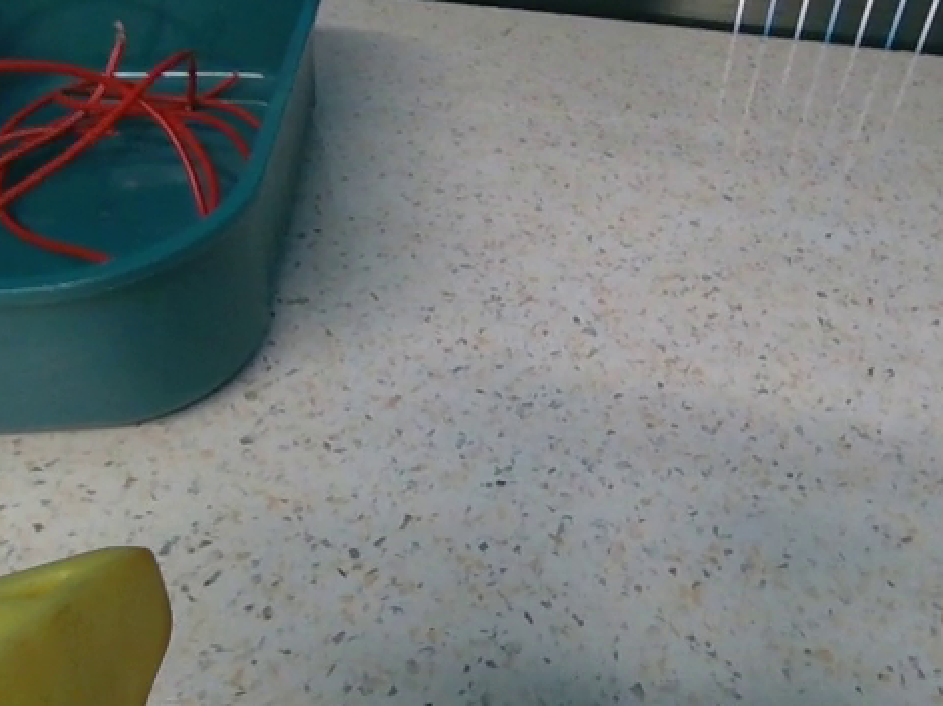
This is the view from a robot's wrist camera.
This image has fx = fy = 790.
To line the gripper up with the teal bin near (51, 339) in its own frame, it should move 0.12 m to the left and 0.02 m down.
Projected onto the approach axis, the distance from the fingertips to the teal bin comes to 0.09 m.
